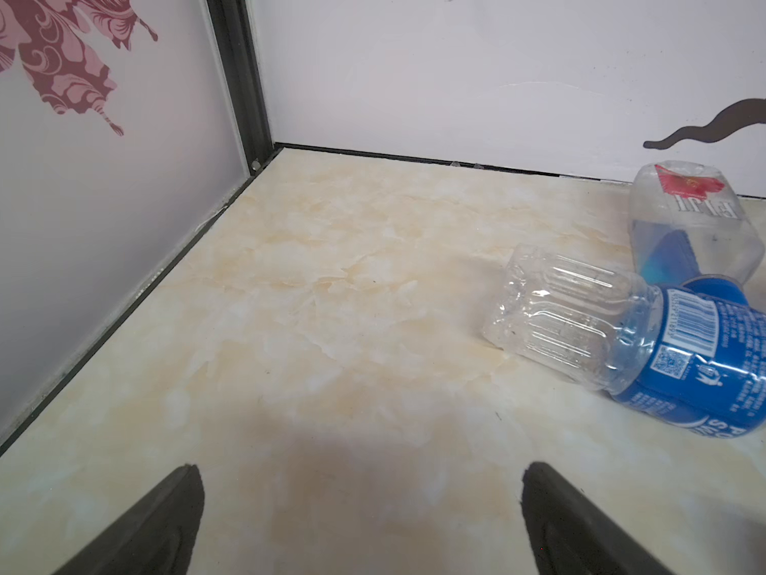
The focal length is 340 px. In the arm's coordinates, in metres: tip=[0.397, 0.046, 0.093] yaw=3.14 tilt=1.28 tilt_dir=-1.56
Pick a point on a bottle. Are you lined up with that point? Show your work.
Bottle: at (686, 354)
Spot straight below the gripper: (360, 559)
Gap right in the picture ≈ 0.153 m
Gap up in the picture ≈ 0.059 m
Picture right, in the arm's axes = (cos(yaw), sin(yaw)) = (cos(3.14), sin(3.14)) = (-1.000, 0.002)
Picture up, in the arm's axes = (-sin(yaw), cos(yaw)) = (-0.002, -1.000)
Move = gap right · picture right + gap up · picture up = 0.153 · (-1.000, 0.002) + 0.059 · (-0.002, -1.000) = (-0.153, -0.059) m
New position = tip + move = (0.397, 0.046) + (-0.153, -0.059) = (0.244, -0.013) m
Length of the move = √((-0.153)² + (-0.059)²) = 0.164 m
Lined up (within 0.02 m)? 0.164 ≥ 0.02, so no
